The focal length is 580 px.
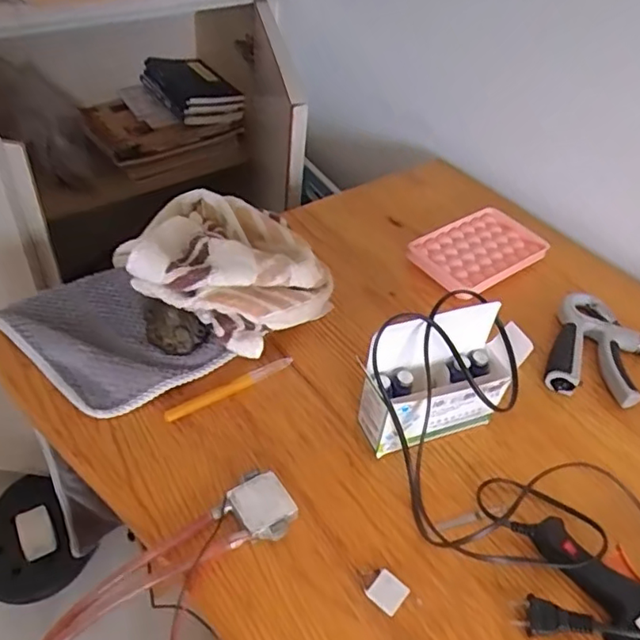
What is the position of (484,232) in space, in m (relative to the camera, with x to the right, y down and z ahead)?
(0.207, -0.110, 0.735)

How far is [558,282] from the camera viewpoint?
27.25 inches

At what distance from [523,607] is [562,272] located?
416 mm

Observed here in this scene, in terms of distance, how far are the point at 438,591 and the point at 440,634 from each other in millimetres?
29

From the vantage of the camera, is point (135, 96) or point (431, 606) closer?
point (431, 606)

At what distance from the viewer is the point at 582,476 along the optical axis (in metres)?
0.501

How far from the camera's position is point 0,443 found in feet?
3.577

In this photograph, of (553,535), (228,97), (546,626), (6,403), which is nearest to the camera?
(546,626)

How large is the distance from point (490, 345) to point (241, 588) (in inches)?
11.17

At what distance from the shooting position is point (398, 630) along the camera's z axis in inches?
16.05

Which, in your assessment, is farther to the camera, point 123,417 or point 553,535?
point 123,417

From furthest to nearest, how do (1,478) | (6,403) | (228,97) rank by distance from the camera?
1. (1,478)
2. (228,97)
3. (6,403)

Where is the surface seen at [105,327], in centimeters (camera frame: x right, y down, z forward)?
(-21.1, 0.7, 57.4)

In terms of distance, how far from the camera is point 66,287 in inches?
24.42

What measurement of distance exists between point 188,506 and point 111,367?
0.148m

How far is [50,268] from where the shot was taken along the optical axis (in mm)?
815

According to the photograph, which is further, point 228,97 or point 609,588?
point 228,97

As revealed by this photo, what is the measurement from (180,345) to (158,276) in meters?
0.082

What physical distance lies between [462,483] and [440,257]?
11.44 inches

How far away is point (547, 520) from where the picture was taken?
0.458 metres

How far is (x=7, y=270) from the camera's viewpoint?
830mm

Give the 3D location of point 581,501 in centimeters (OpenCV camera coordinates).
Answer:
(21.8, 15.1, 48.6)

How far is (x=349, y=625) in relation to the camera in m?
0.408
